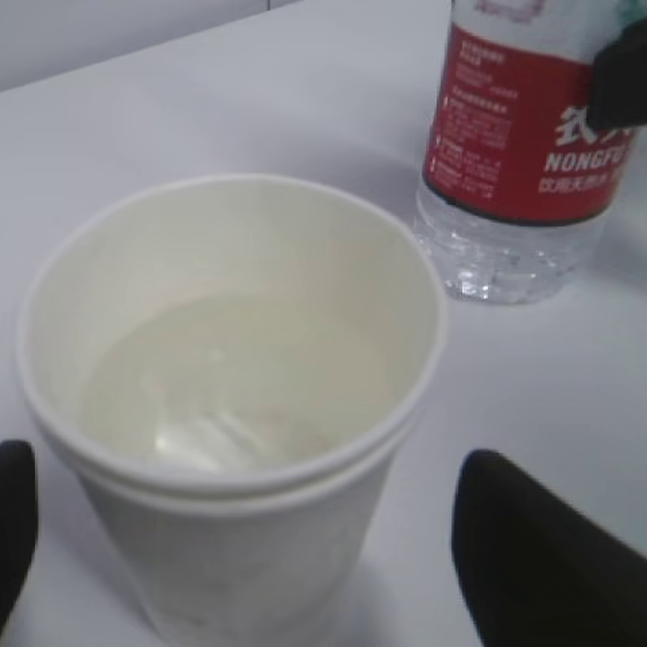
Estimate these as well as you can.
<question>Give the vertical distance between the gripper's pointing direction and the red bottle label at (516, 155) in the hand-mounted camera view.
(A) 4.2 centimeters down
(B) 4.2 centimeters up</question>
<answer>B</answer>
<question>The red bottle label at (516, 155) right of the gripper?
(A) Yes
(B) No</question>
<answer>A</answer>
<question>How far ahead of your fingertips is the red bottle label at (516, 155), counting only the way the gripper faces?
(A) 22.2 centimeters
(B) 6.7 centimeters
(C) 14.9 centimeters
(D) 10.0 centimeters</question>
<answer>D</answer>
